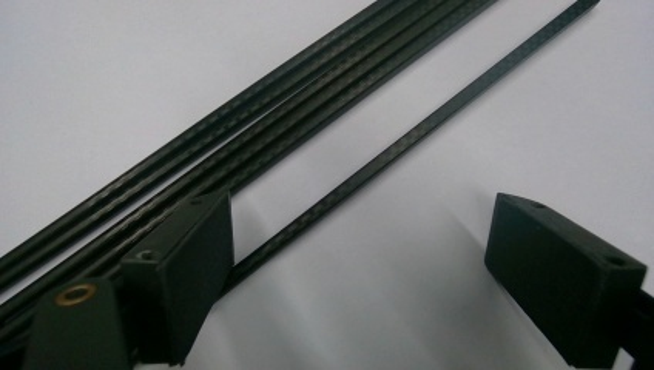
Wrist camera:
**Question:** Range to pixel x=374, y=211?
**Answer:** 0.108 m

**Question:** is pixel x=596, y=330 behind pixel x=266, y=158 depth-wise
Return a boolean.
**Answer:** False

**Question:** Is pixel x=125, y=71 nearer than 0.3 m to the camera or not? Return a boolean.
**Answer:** True

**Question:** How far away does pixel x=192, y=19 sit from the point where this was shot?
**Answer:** 0.142 m

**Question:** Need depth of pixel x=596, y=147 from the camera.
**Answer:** 0.117 m

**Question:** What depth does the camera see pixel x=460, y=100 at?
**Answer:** 0.125 m

